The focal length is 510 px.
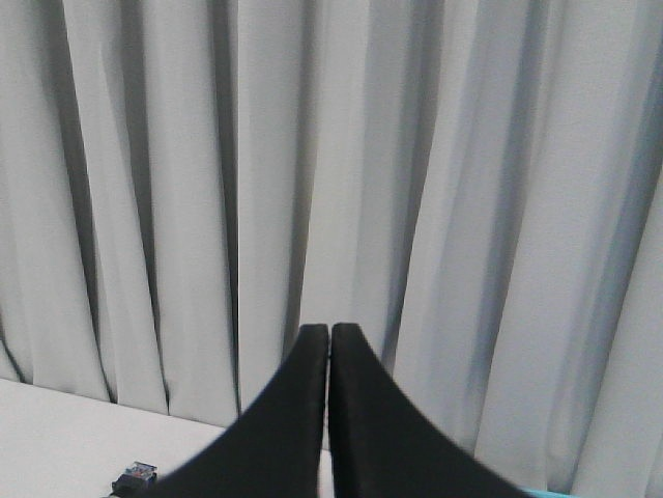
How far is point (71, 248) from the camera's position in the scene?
0.72 metres

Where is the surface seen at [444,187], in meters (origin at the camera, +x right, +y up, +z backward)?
(0.126, 0.054, -0.550)

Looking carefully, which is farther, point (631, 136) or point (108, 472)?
point (108, 472)

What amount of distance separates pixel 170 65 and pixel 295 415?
57.7 cm

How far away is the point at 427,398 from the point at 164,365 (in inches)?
15.53

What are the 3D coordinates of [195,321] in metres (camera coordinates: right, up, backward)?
(-0.184, -0.116, -0.706)

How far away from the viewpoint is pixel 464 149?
0.54 m

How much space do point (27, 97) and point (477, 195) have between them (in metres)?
0.55

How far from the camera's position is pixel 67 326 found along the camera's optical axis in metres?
0.77

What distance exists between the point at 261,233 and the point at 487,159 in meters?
0.28

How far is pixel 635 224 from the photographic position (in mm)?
558

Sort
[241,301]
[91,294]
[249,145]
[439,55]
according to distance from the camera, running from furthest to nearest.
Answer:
1. [91,294]
2. [241,301]
3. [249,145]
4. [439,55]

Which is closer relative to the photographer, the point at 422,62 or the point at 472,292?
the point at 422,62

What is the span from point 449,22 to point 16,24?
494mm

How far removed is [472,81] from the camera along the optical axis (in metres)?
0.52

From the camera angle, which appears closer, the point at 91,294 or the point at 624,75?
the point at 624,75

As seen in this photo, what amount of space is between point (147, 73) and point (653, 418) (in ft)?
2.30

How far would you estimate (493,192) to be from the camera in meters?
0.57

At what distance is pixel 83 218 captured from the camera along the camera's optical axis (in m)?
0.72

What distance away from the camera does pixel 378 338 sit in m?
0.65

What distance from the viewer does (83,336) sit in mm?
771

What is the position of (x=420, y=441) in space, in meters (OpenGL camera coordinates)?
(0.012, -0.028, -0.070)

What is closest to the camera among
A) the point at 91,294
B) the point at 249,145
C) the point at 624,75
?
the point at 624,75
